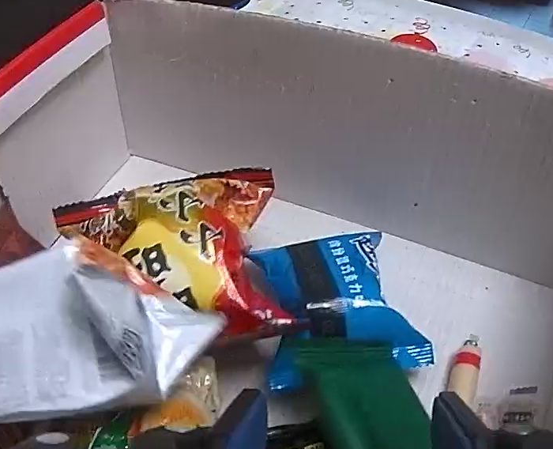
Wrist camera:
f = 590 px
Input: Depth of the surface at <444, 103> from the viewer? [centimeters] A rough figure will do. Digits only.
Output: 25
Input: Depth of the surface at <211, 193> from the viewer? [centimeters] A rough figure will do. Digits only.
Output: 25
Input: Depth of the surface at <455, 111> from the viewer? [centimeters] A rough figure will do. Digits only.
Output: 25
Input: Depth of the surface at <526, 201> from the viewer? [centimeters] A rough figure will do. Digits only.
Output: 26
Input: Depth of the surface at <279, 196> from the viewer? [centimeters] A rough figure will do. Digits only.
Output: 33
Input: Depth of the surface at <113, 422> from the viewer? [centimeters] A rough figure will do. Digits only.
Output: 18
